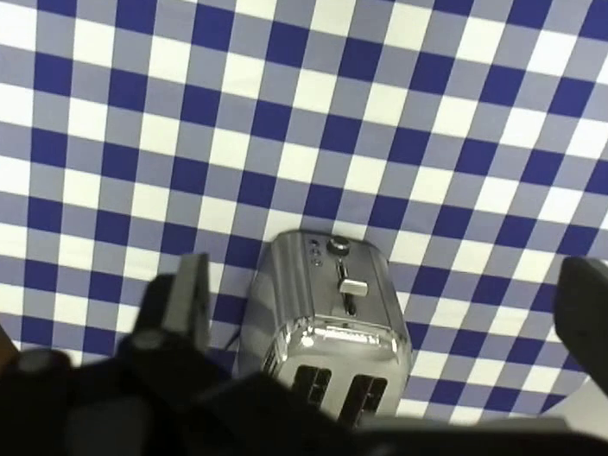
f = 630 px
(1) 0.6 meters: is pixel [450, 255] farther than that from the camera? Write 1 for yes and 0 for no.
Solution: 1
